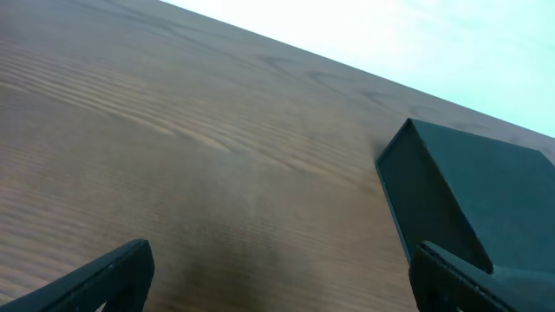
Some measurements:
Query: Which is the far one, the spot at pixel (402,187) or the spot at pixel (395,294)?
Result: The spot at pixel (402,187).
